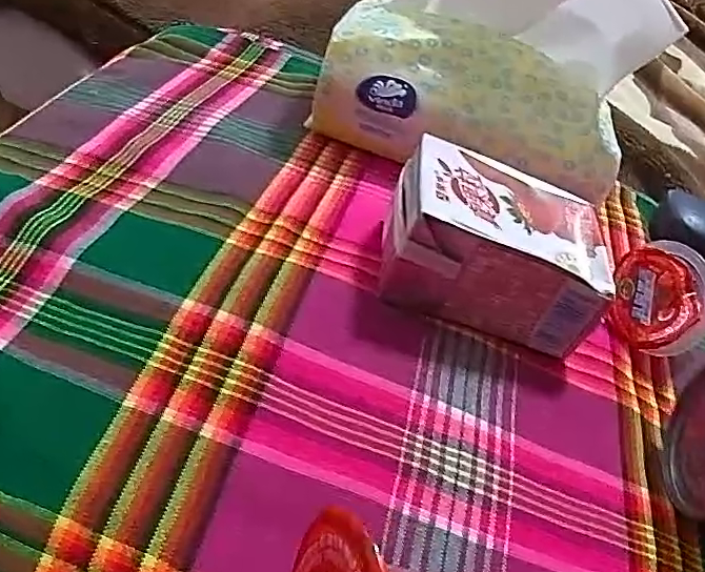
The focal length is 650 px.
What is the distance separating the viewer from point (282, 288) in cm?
19.6

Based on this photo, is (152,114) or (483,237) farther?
(152,114)

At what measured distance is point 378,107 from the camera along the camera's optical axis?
0.263 meters

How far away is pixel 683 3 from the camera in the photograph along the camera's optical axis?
2.044 meters

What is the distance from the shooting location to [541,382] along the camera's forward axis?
0.656 ft

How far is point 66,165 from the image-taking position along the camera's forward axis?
22.0cm

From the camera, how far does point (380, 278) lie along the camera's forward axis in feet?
0.665

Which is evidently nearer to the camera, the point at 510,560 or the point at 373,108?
the point at 510,560

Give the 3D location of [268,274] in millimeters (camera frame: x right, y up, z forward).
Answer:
(-25, 4, 199)

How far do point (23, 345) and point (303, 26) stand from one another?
1.191ft

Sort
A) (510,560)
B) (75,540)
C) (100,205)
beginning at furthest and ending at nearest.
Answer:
(100,205)
(510,560)
(75,540)

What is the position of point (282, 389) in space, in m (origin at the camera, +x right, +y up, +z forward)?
(-0.018, -0.027, 0.166)

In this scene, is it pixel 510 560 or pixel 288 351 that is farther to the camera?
pixel 288 351

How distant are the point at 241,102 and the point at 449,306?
15.4 centimetres

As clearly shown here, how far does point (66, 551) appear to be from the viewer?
4.53 inches

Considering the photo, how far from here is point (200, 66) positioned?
317 mm

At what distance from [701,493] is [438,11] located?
223mm

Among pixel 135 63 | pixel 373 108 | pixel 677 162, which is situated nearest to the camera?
pixel 373 108

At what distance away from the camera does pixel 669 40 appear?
24.8 cm

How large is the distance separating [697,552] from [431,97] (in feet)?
0.643

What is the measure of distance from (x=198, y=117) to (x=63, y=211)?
91mm

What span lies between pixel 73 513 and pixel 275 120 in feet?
0.678

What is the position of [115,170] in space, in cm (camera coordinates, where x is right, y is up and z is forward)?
(-8.5, 4.6, 22.5)
